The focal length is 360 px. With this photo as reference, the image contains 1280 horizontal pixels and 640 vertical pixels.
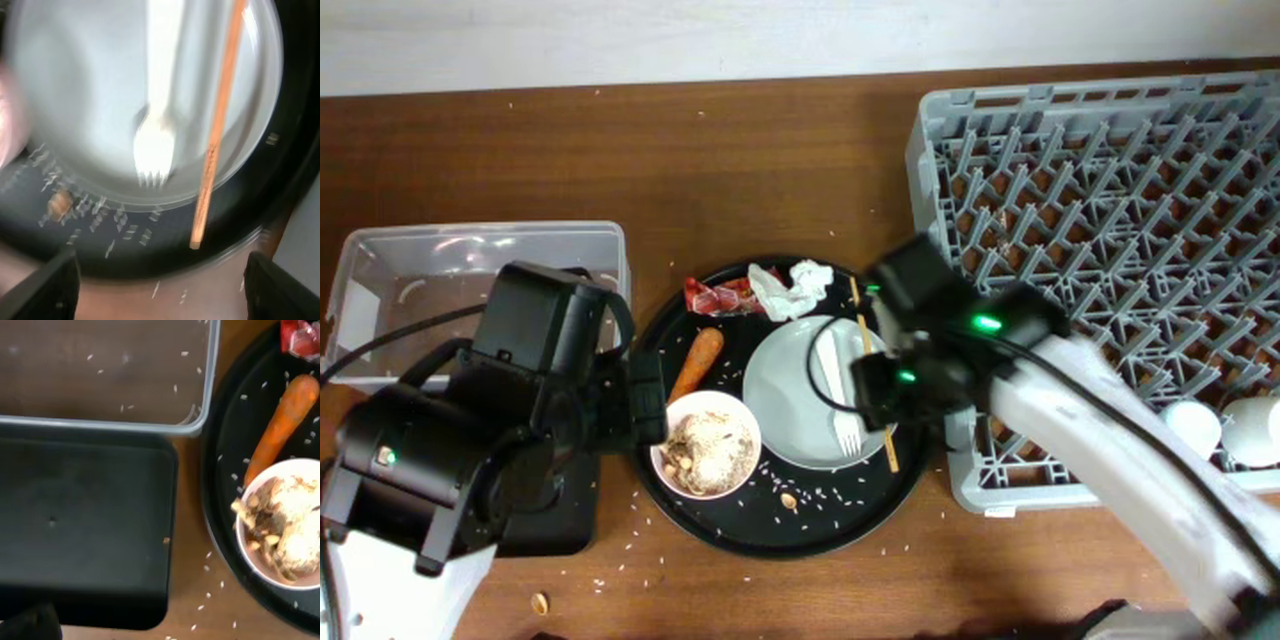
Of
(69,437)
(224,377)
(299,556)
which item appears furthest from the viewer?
(69,437)

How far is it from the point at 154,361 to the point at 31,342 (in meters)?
0.14

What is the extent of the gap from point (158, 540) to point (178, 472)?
0.251 feet

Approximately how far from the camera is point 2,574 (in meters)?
0.41

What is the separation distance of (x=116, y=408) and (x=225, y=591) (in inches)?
8.97

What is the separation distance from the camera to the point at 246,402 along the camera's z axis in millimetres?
369

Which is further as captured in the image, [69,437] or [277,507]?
[69,437]

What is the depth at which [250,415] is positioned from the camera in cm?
36.7

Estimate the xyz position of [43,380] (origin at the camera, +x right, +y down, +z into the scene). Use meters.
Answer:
(-0.122, -0.106, 0.418)

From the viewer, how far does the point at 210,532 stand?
14.16 inches

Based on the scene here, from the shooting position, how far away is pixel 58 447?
0.41m

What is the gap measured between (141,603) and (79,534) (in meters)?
0.10

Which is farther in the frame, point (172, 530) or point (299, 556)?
point (172, 530)

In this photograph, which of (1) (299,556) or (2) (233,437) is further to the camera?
(2) (233,437)

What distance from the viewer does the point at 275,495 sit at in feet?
1.11

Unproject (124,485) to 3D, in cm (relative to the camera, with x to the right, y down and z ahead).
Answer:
(-3.5, 0.6, 39.3)

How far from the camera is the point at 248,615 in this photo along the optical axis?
361mm

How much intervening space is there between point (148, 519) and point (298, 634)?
20.2 cm

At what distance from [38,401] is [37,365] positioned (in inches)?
1.54

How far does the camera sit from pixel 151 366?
395 millimetres

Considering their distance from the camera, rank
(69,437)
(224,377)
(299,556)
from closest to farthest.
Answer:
1. (299,556)
2. (224,377)
3. (69,437)

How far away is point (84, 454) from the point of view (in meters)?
0.40

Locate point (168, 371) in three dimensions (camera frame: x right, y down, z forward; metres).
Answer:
(0.011, -0.117, 0.391)
